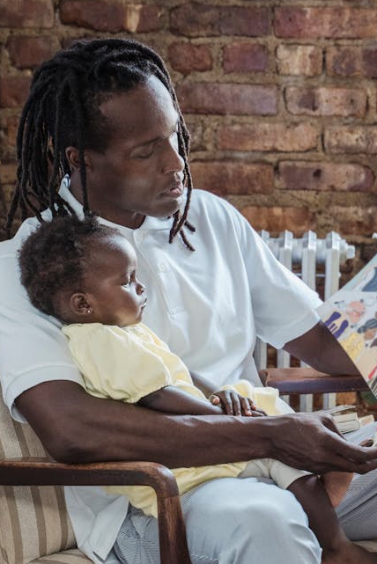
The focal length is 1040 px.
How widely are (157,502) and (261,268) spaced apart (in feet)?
2.09

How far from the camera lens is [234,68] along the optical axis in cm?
267

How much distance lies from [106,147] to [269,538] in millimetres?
716

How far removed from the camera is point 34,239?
5.20 feet

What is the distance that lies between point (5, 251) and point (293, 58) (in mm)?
1260

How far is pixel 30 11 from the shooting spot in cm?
266

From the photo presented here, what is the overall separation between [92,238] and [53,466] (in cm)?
34

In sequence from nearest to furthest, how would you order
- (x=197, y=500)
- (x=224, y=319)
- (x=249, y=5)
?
(x=197, y=500), (x=224, y=319), (x=249, y=5)

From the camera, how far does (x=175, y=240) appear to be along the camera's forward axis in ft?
6.07

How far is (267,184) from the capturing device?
107 inches

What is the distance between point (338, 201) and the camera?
2722 mm

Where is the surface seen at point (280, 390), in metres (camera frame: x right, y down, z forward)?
(0.17, 0.20, 1.93)

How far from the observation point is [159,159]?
1714 mm

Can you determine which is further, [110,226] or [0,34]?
[0,34]

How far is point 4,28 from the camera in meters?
2.67

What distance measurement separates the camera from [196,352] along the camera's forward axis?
1.77m

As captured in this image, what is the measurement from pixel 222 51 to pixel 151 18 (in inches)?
7.6

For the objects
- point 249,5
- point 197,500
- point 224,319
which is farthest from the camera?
point 249,5

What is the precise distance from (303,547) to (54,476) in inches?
14.7

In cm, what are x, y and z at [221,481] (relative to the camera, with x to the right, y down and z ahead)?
(5, 29, 151)

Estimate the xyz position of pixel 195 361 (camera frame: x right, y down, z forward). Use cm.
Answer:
(1, 14, 177)

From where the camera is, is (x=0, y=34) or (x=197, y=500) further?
(x=0, y=34)

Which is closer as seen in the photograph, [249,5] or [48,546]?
[48,546]
